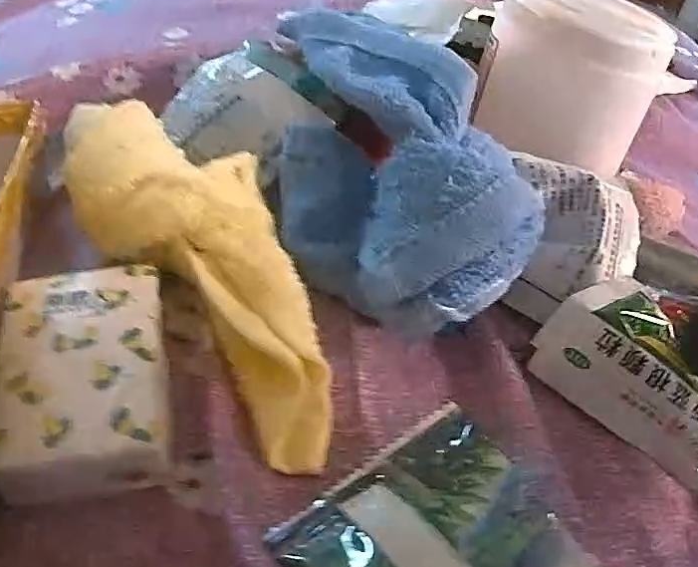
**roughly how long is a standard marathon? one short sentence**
A marathon is about 42.2 km long.

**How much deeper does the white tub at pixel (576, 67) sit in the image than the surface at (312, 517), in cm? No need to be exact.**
By about 8 centimeters.

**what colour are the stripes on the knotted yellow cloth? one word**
None

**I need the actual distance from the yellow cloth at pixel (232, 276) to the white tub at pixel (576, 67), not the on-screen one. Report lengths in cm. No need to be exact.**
I get 16 centimeters.

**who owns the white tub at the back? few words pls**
Can't tell from a photo

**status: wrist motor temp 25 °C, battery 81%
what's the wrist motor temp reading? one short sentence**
The wrist motor is at 25 °C.

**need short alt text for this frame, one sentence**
Two small towels lie among packets, boxes and a white tub on a pinkish floral fabric.

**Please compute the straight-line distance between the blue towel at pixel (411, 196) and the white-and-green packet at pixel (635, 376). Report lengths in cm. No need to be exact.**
Straight line: 10 centimeters.

